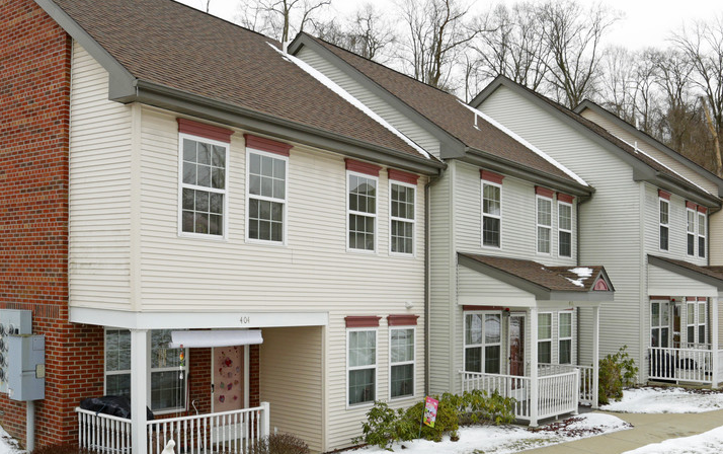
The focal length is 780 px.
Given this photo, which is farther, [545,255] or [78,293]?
[545,255]

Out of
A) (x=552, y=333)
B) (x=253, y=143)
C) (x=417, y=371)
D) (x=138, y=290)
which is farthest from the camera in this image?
(x=552, y=333)

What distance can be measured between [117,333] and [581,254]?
15673mm

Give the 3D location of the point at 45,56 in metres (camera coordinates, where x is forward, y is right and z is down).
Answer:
(12.42, -5.16, -2.78)

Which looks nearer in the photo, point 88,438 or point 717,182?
point 88,438

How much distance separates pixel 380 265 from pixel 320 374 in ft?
9.26

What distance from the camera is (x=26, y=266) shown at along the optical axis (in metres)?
12.5

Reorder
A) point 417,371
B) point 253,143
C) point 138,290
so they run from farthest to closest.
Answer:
point 417,371 → point 253,143 → point 138,290

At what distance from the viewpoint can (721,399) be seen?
832 inches

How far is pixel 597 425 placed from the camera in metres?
17.3

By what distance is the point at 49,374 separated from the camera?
39.3 ft

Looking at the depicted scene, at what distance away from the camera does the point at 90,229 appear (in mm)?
11671

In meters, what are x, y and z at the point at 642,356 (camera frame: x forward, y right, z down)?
(23.23, 8.11, 3.72)

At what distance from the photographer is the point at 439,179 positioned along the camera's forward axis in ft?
58.6

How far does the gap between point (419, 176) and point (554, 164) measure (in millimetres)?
7977

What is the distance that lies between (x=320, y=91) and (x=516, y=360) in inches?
318

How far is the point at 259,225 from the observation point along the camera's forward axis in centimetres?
1336

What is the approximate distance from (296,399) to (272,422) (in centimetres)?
84

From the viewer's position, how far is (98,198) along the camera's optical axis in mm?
11591

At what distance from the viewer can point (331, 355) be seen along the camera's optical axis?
14.9 meters

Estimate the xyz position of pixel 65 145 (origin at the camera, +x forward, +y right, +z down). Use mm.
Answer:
(12012, -4641, -1275)

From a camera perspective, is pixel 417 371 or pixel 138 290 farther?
pixel 417 371

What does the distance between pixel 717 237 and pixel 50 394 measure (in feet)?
83.4
